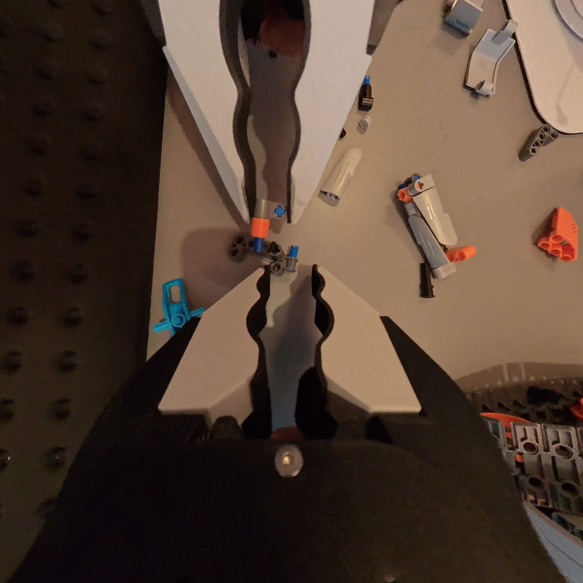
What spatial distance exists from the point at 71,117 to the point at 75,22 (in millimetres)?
56

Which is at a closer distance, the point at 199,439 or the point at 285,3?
the point at 199,439

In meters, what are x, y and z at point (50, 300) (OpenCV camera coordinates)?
(-0.118, 0.005, 0.120)

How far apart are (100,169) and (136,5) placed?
0.105 meters

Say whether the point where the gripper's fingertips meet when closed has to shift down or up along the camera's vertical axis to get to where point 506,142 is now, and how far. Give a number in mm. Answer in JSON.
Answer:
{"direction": "up", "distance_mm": 102}

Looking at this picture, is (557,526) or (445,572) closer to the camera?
(445,572)

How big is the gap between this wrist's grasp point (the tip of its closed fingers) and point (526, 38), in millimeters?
276

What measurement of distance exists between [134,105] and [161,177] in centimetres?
3.8

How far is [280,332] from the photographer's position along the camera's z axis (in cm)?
15.4

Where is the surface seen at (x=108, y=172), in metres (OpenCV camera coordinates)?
(-0.098, -0.063, 0.130)

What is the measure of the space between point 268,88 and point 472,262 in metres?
0.189

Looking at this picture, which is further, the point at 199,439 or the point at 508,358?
the point at 508,358

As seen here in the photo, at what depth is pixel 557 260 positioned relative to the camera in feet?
0.611

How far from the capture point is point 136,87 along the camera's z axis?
0.460 ft

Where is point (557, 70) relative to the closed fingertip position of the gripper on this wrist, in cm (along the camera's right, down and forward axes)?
(21.9, -16.7, 4.9)

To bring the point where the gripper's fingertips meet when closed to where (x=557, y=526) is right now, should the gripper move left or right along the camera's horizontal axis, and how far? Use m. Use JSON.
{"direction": "right", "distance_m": 0.106}

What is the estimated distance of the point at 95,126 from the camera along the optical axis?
0.131 meters

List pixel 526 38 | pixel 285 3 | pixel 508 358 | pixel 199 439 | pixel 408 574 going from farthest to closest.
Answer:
pixel 526 38
pixel 508 358
pixel 285 3
pixel 199 439
pixel 408 574

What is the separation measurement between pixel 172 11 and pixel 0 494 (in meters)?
0.201

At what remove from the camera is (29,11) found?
0.132 meters

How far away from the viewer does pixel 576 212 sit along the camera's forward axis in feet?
0.634

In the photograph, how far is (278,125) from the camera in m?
0.168

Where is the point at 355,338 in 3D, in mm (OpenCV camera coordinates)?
(22, 16, 84)

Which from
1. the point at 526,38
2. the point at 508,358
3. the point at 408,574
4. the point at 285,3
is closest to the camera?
the point at 408,574

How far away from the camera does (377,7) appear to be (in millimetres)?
72

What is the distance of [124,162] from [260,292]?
0.359 feet

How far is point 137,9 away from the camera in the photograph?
0.144 meters
